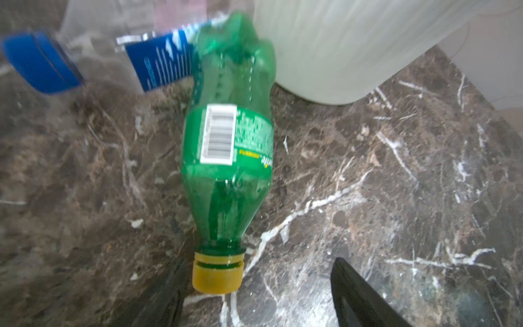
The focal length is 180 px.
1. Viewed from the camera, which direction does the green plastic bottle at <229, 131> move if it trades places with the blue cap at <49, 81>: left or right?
left
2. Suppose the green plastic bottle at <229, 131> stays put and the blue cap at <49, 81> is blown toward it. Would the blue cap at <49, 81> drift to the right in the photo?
yes
